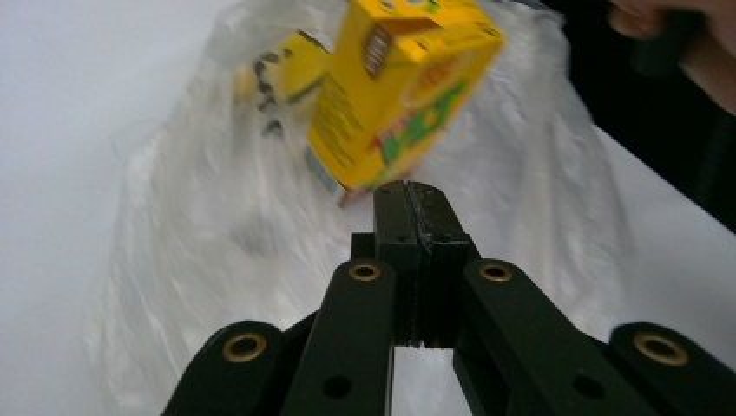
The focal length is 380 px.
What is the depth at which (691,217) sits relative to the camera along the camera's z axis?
327 mm

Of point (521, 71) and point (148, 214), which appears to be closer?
point (148, 214)

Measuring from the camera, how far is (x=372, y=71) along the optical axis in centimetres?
14.9

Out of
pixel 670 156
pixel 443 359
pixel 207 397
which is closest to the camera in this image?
pixel 207 397

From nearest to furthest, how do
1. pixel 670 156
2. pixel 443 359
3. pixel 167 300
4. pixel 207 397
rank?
pixel 207 397 → pixel 167 300 → pixel 443 359 → pixel 670 156

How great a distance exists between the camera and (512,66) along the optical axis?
304 millimetres

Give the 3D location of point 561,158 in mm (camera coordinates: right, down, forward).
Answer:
(154, -40, 300)

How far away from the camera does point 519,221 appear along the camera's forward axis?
10.15 inches

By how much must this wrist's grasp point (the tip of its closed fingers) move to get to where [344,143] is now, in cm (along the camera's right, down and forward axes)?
(-2.1, -3.3, 6.9)

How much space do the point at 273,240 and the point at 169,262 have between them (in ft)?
0.160

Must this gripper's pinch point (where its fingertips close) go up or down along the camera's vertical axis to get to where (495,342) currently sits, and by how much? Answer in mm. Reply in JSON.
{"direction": "down", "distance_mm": 20}

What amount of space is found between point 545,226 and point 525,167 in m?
0.047

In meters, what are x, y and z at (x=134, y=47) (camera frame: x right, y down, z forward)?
(-0.145, -0.100, 0.232)

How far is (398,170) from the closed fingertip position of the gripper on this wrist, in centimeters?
11.3

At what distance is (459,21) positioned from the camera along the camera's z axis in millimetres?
154

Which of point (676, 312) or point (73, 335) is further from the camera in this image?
point (676, 312)

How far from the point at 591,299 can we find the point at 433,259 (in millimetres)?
215

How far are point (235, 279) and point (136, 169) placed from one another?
0.259ft

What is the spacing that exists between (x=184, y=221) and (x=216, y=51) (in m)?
0.130

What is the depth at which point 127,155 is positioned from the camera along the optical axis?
0.637 feet

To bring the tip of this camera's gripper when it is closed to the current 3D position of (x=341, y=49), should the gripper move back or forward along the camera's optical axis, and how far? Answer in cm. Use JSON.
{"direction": "forward", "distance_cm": 4.6}

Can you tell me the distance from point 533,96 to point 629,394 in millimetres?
300

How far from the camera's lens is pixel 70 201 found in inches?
6.85

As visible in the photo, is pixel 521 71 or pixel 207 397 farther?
pixel 521 71

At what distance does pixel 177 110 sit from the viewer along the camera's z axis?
0.713ft

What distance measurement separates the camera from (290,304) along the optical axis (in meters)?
0.182

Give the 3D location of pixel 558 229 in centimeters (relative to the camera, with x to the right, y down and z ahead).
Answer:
(13.5, 1.5, 26.6)
